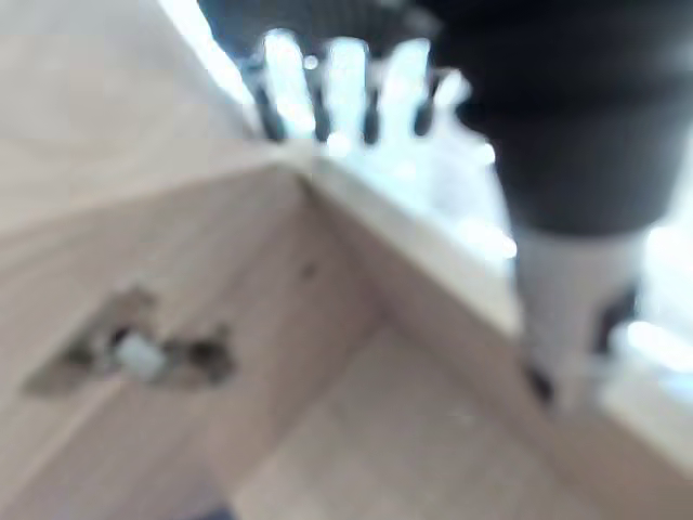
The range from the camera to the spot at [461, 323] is 173 millimeters.
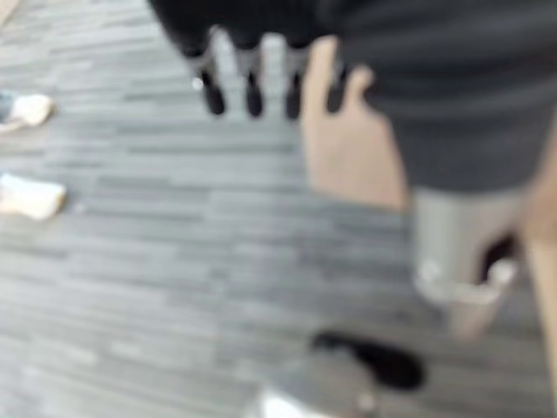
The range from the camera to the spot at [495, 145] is 105 millimeters.
